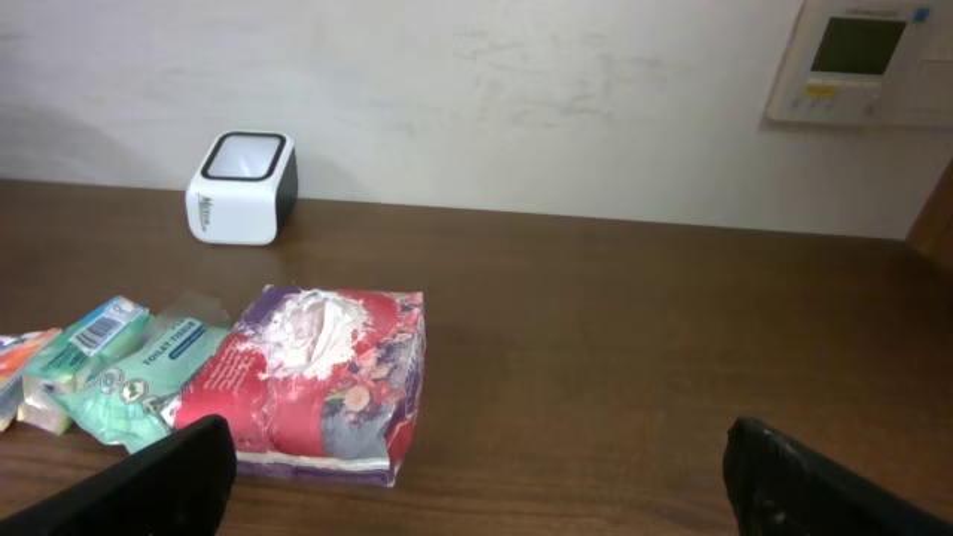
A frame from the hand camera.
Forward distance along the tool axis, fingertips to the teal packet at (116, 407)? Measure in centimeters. Approx. 13.1 cm.
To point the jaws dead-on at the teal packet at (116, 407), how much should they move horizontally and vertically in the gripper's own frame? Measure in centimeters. Shift 19.3 cm to the left and 10.6 cm down.
